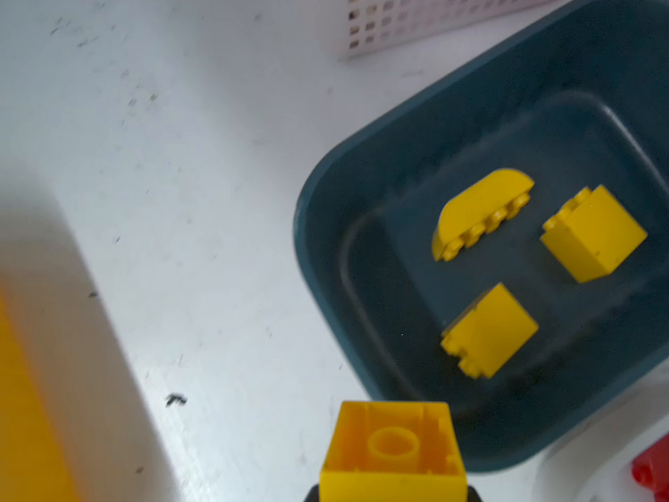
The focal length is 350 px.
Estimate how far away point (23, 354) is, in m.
0.221
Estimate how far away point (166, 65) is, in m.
0.253
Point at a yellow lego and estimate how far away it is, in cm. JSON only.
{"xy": [593, 235], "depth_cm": 20.7}
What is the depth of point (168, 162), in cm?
24.3
